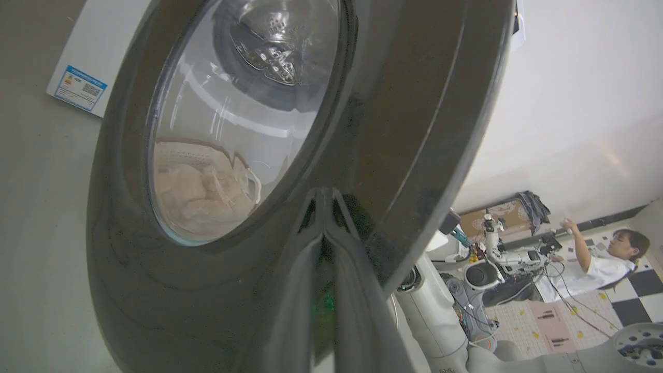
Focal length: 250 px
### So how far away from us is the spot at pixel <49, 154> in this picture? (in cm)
46.1 cm

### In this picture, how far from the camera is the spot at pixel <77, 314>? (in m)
0.429 m

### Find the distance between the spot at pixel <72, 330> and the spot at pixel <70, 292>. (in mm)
65 mm

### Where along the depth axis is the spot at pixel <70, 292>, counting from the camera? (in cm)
43.0 cm

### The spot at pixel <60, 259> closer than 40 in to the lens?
yes

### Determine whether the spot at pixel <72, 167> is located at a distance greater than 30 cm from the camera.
yes

